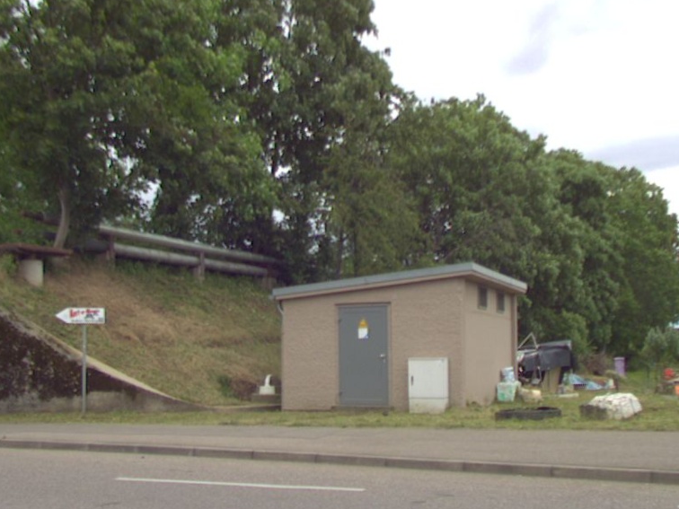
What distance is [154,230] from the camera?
32.5 m

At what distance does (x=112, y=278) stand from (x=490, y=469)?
1856 centimetres

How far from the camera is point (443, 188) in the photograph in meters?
47.2

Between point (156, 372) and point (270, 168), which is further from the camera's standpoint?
point (270, 168)

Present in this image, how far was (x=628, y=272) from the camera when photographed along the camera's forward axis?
2742 inches

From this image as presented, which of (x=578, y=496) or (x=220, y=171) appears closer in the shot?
(x=578, y=496)

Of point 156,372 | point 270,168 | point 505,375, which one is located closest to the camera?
point 156,372

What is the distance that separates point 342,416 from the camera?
19684 millimetres

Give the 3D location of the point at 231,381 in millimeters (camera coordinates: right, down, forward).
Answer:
(-2888, 3252, 23462)

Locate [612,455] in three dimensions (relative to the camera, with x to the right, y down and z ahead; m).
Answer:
(3.15, 2.26, 10.47)

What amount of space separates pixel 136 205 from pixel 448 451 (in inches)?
608

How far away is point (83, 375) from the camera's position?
1806cm

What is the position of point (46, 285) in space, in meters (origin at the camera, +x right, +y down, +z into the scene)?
(-7.63, 0.77, 22.77)

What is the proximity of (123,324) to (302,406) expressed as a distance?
5901mm

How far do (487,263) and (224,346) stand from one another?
21790 mm

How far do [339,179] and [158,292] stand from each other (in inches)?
425

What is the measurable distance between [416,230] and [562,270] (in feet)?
64.8

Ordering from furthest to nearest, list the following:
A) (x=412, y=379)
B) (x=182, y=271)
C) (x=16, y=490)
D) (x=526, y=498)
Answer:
1. (x=182, y=271)
2. (x=412, y=379)
3. (x=16, y=490)
4. (x=526, y=498)

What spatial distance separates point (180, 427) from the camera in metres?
17.2

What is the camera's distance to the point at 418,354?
1945cm

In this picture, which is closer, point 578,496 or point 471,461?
point 578,496

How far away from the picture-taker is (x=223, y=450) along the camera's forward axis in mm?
12594

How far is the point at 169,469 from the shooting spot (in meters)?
11.6
